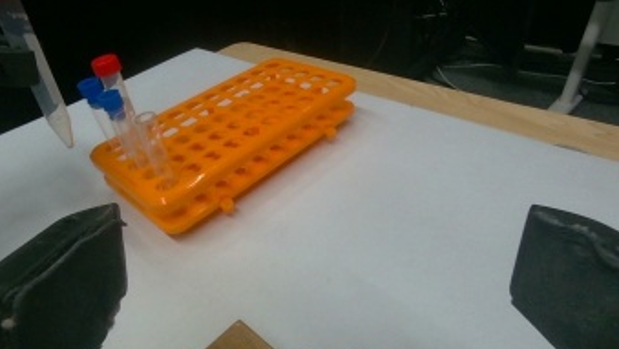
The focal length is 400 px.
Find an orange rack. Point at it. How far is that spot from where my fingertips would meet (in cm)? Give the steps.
Where the fingertips would meet: at (308, 220), depth: about 11.2 cm
Orange rack: at (243, 126), depth: about 35.3 cm
Forward = object depth - fingertip depth = 35.3 - 11.2 = 24.1 cm
Right of the fingertips: about -3.8 cm
Down from the fingertips: about -6.9 cm
Total distance = sqrt(forward^2 + right^2 + down^2) = sqrt(24.1^2 + (-3.8)^2 + (-6.9)^2) = 25.4 cm
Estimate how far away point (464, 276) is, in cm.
26.2
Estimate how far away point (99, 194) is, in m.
0.384
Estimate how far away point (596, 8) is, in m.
1.274
